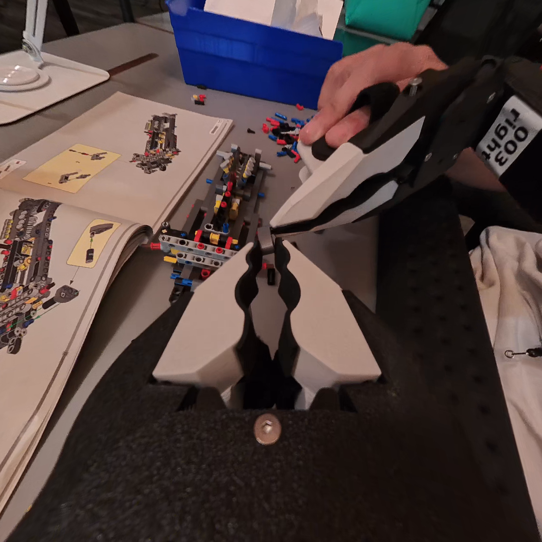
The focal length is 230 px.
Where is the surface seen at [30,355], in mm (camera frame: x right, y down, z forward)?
(-161, 57, 152)

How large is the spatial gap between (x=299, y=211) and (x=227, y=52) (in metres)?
0.422

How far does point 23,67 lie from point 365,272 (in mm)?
590

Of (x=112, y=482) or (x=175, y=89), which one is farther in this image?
(x=175, y=89)

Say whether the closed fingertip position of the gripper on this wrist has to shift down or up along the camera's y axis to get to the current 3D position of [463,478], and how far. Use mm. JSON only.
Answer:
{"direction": "down", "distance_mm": 56}

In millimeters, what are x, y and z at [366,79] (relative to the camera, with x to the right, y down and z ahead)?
(59, -120, 142)

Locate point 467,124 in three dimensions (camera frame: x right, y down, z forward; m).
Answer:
(0.126, -0.094, 0.146)

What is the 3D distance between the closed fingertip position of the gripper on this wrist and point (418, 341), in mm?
142

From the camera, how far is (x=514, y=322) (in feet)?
0.710

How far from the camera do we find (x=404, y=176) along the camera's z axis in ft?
0.541

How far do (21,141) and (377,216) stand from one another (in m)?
0.452

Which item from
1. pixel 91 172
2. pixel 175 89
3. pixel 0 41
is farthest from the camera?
pixel 0 41

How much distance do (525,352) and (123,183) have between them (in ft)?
1.422

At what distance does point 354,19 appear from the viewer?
0.925m

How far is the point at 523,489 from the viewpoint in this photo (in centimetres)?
13.9

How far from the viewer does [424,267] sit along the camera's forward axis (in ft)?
0.752

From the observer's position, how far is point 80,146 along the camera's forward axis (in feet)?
0.927

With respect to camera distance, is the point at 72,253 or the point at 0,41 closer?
the point at 72,253

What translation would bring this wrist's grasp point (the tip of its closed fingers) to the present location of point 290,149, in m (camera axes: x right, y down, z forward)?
(0.030, -0.171, 0.196)

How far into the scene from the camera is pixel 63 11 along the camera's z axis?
1.548 meters

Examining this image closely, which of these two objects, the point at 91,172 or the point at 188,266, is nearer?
the point at 188,266

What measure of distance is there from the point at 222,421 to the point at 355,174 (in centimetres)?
13.4

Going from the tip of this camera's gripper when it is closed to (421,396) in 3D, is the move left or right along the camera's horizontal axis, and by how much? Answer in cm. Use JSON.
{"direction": "right", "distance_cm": 4.0}

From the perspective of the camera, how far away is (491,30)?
2.623 feet

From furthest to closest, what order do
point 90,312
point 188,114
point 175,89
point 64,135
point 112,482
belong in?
point 175,89 → point 188,114 → point 64,135 → point 90,312 → point 112,482

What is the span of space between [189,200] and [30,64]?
40.5 centimetres

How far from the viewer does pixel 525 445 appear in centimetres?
17.4
